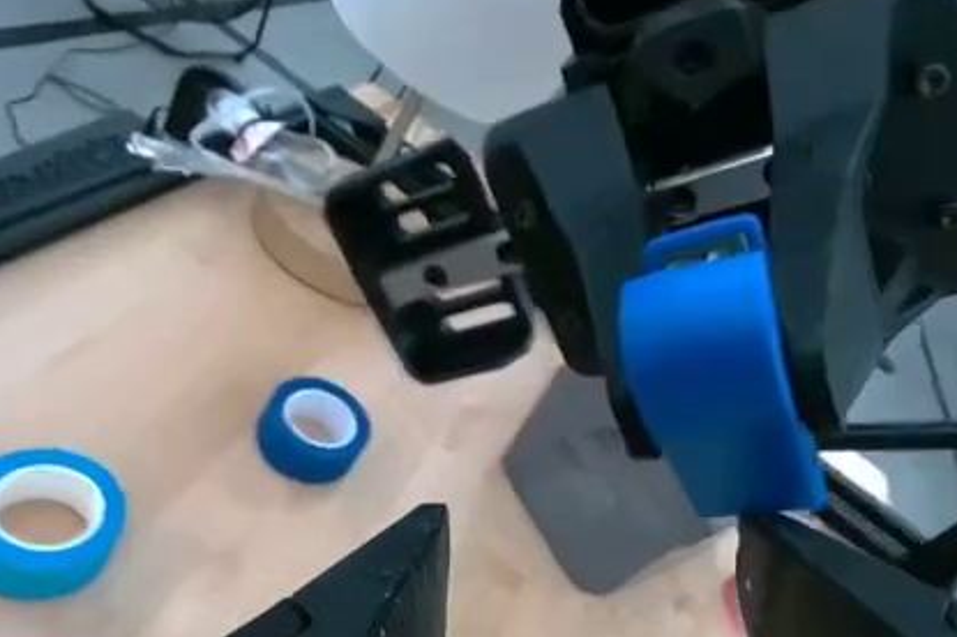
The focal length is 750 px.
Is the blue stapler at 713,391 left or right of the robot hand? Easy: right.
